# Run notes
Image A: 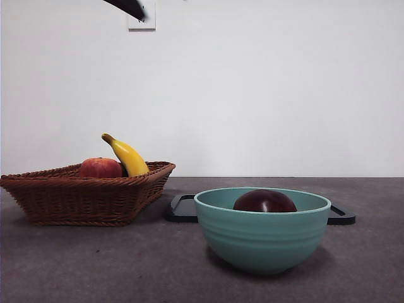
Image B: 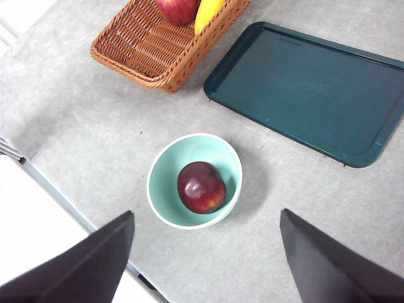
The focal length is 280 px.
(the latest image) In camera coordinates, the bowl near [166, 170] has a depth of 39.2 centimetres.
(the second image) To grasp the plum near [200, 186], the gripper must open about 5.5 centimetres.
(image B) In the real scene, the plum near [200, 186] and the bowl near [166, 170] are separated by 7.8 centimetres, point to point.
